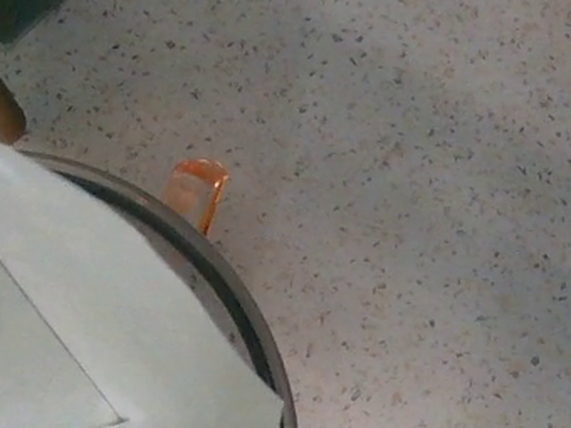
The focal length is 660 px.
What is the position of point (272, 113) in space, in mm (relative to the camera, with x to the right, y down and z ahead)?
(-6, -42, 282)

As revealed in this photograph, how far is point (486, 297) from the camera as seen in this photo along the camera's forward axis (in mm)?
281

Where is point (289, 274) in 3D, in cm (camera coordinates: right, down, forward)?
(0.1, 2.5, 27.5)

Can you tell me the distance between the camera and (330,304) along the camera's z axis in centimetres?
27.5

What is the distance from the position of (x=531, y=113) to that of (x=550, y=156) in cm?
2.0

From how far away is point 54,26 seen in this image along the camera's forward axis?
0.278m

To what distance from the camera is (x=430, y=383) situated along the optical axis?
0.275m

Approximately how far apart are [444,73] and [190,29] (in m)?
0.110

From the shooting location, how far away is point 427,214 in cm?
28.3

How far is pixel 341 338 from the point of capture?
274 mm

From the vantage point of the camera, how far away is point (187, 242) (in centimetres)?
11.1

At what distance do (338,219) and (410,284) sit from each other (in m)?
0.041

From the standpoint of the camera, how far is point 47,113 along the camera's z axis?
0.898 feet

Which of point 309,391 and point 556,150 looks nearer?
point 309,391

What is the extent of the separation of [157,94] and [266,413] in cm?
19.8

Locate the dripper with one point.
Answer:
(269,341)
